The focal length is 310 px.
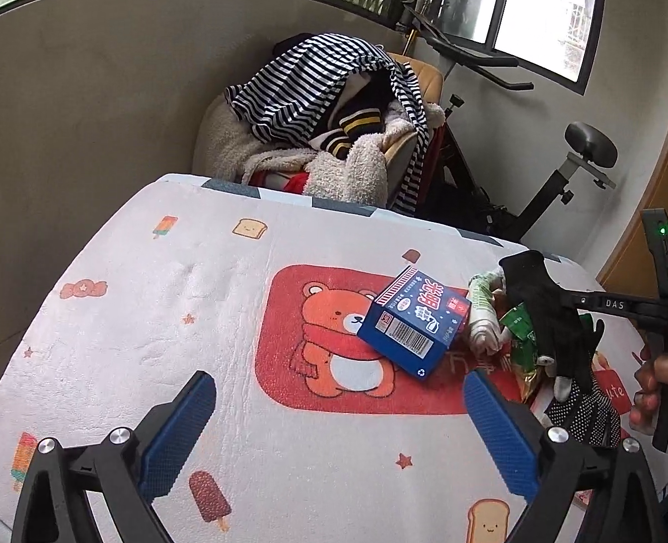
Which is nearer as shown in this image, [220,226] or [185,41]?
[220,226]

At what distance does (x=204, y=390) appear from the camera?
100 mm

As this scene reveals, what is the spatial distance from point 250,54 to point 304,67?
26.3cm

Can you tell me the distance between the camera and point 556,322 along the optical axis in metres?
0.236

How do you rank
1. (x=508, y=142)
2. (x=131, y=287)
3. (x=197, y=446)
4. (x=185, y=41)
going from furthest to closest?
1. (x=508, y=142)
2. (x=185, y=41)
3. (x=131, y=287)
4. (x=197, y=446)

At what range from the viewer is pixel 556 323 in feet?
0.771

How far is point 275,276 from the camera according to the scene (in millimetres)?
325

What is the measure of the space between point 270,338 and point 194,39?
2.897 ft

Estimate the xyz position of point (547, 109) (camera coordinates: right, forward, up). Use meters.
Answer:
(0.853, 0.878, 0.667)

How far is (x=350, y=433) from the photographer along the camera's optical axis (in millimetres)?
203

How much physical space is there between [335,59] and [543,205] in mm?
796

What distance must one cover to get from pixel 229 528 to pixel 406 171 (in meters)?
0.698

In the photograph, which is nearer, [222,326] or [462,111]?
[222,326]

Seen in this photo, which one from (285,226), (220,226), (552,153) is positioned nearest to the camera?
(220,226)

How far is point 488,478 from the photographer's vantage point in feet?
0.591

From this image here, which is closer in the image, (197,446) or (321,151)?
(197,446)

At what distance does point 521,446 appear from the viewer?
0.209 ft

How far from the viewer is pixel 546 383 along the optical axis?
22.2 cm

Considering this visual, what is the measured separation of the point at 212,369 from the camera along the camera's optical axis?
22.2 cm

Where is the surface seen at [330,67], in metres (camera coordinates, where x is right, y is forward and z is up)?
(-0.011, 0.642, 0.510)

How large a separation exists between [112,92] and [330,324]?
0.837 m

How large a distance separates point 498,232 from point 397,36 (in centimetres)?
104.8

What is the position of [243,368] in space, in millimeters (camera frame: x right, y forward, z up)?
(-73, 230, -77)
